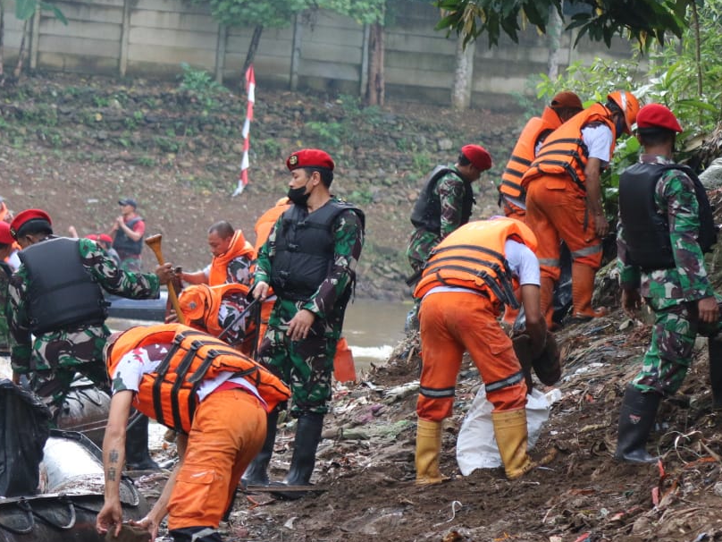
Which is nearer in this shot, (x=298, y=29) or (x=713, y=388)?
(x=713, y=388)

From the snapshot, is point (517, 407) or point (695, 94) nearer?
point (517, 407)

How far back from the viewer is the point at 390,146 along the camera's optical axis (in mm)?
60286

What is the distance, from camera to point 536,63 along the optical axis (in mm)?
62885

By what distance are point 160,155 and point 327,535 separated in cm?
4147

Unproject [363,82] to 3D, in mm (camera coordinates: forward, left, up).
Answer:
(62801, -48, 4013)

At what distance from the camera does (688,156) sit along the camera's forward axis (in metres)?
23.1

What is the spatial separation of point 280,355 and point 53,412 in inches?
79.1

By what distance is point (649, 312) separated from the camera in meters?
19.8

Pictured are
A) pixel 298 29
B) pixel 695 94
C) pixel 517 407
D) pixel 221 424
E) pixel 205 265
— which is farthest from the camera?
pixel 298 29

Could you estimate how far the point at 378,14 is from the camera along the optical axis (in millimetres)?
59190

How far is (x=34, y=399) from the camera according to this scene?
1506 centimetres

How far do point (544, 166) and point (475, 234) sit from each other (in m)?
4.00

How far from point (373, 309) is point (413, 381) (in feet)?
83.8

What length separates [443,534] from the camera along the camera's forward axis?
14.6 meters

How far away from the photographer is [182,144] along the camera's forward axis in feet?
190

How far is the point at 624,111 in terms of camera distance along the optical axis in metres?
20.0

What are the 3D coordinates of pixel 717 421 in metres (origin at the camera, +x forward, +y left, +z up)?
(15.39, -1.86, -0.79)

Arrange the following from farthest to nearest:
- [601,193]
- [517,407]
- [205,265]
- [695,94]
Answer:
[205,265]
[695,94]
[601,193]
[517,407]

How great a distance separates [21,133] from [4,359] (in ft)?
108

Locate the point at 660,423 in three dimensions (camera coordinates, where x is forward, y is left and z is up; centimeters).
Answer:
(1591, -162, -82)

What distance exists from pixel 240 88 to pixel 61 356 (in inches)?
1710

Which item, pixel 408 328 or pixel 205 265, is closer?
pixel 408 328
